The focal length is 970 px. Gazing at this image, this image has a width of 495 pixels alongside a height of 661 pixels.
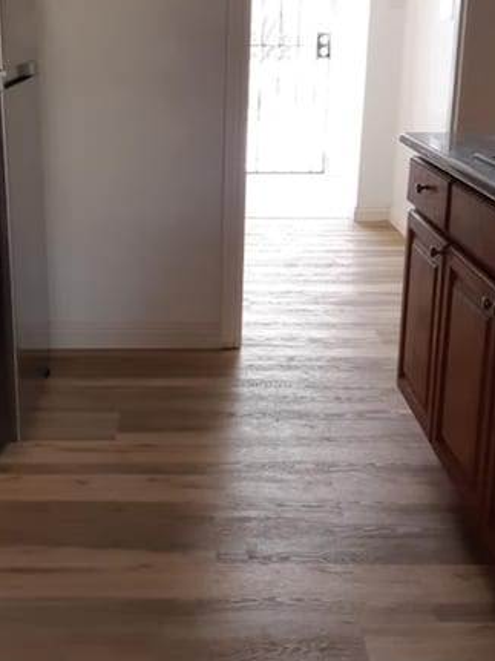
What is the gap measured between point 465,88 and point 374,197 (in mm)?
2199

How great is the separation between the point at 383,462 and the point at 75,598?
1.06 m

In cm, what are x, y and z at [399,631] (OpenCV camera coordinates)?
(32, 64, 215)

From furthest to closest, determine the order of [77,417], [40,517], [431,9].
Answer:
[431,9]
[77,417]
[40,517]

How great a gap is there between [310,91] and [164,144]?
381 centimetres

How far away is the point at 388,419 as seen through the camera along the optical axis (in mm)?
3164

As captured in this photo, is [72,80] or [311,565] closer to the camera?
[311,565]

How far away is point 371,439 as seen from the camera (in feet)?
9.93

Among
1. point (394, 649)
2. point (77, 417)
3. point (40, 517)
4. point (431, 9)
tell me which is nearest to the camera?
point (394, 649)

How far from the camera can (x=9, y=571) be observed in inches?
90.2

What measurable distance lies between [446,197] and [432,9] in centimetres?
276

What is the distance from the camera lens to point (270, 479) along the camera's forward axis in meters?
2.78

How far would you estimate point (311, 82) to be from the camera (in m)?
7.05

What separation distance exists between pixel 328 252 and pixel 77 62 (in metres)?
2.06

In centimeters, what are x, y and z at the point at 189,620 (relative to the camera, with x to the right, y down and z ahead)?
(-13, 63, 215)

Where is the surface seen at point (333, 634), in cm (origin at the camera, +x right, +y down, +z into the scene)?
(18, 64, 213)

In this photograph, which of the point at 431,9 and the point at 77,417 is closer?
the point at 77,417

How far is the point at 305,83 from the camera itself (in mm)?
7050

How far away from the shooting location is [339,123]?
6.45 m

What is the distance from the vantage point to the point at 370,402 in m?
3.29

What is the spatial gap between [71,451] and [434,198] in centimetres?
128

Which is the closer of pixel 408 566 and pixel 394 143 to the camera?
pixel 408 566

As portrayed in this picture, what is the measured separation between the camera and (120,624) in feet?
6.96
